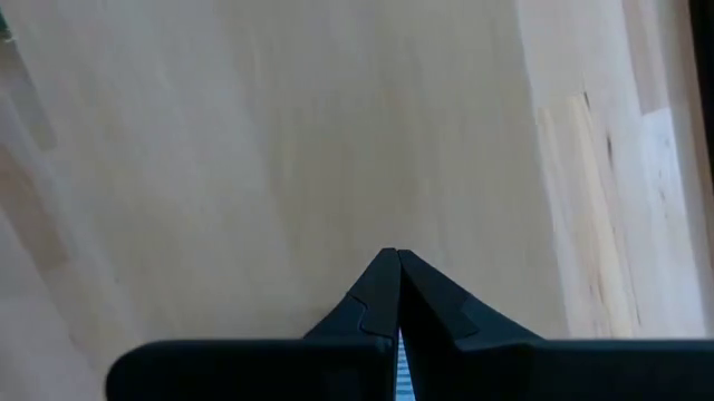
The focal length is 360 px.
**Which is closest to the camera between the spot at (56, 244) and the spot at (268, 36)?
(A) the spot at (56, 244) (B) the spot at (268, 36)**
(B) the spot at (268, 36)

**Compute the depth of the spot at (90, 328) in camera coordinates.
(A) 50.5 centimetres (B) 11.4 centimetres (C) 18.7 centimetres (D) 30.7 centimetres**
(D) 30.7 centimetres

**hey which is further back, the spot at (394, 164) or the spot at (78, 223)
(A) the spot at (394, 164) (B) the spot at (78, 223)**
(B) the spot at (78, 223)

